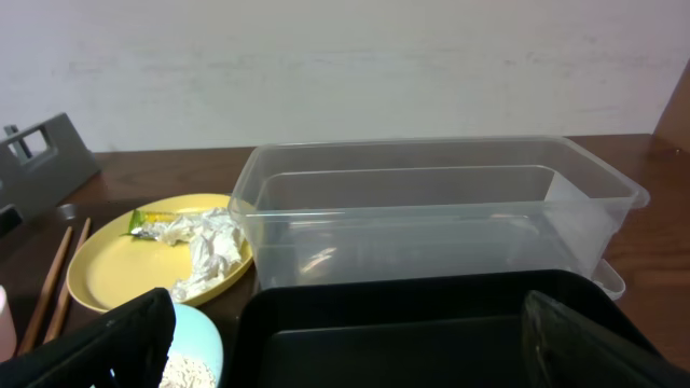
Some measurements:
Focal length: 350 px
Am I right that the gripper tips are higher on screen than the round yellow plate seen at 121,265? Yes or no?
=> No.
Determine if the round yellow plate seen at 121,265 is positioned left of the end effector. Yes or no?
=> yes
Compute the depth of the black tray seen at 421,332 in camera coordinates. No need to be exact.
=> The black tray seen at 421,332 is at a depth of 28 cm.
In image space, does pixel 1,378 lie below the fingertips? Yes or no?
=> Yes.
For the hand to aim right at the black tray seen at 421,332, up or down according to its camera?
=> Pointing the TCP at the black tray seen at 421,332 means moving it in the image down.
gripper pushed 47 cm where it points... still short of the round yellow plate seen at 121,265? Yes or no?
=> no
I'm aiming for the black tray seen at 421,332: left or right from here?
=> The black tray seen at 421,332 lies to the gripper's right.
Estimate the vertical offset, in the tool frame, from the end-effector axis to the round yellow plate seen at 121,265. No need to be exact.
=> In gripper coordinates, the vertical correction needed to align with the round yellow plate seen at 121,265 is 14 cm down.
